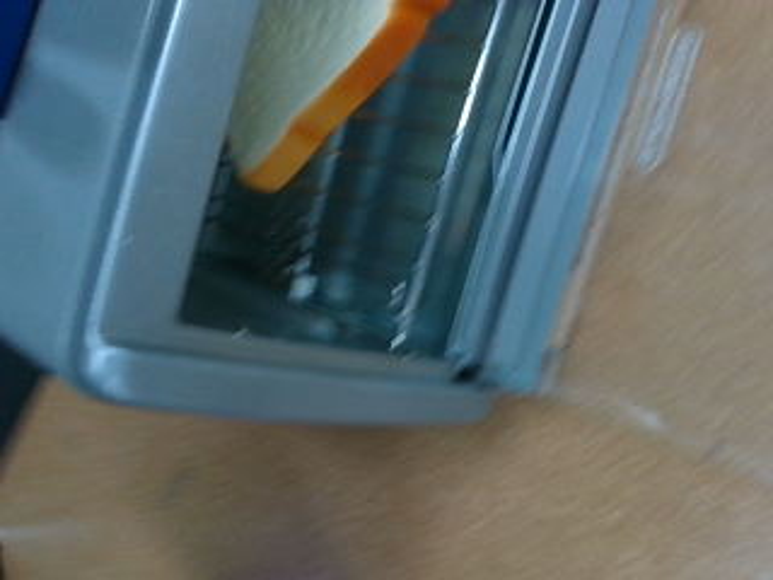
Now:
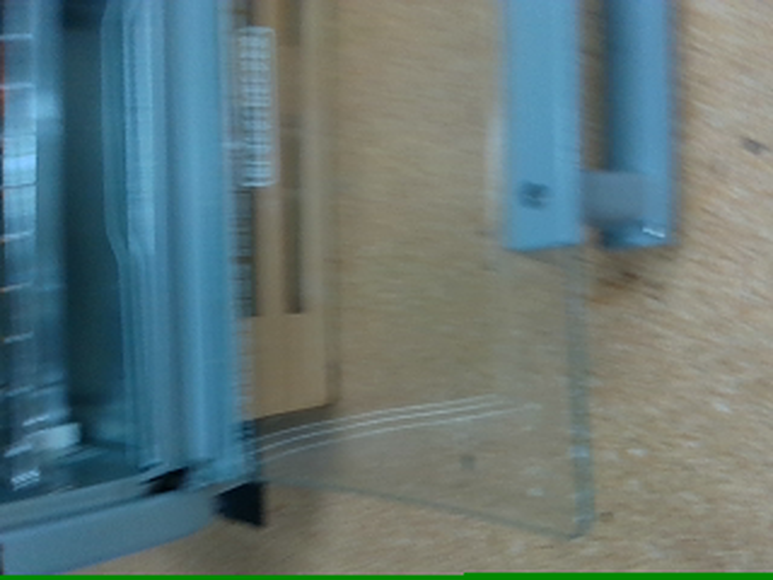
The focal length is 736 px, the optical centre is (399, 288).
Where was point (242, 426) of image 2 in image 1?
[548, 349]
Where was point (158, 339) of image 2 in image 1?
[500, 251]
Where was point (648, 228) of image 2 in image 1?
out of view
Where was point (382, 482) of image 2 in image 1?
[599, 428]
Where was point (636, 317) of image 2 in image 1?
out of view
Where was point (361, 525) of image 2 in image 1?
[555, 454]
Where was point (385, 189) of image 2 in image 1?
[704, 189]
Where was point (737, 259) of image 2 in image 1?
out of view
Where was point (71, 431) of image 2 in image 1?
[315, 284]
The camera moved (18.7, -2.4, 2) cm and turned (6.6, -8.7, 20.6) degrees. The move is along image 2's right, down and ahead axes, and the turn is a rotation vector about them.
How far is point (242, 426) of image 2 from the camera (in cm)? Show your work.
In image 1: (548, 349)
Lens distortion: small
Corrected for the turn = (548, 349) rotated by (-6.6, 8.7, -20.6) degrees = (698, 358)
Parallax in x = 698 - 242 = 456 px
Pixels from centre = 698 - 399 = 299 px
Depth = (focal length * move right - pixels from centre * move ahead) / parallax = (736 * 18.7 - 299 * 2) / 456 = (13763.2 - 598) / 456 = 13165.2 / 456 = 28.9 cm
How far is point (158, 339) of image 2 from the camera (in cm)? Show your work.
In image 1: (500, 251)
Lens distortion: small
Corrected for the turn = (500, 251) rotated by (-6.6, 8.7, -20.6) degrees = (609, 280)
Parallax in x = 609 - 158 = 451 px
Pixels from centre = 609 - 399 = 210 px
Depth = (focal length * move right - pixels from centre * move ahead) / parallax = (736 * 18.7 - 210 * 2) / 451 = (13763.2 - 420) / 451 = 13343.2 / 451 = 29.6 cm
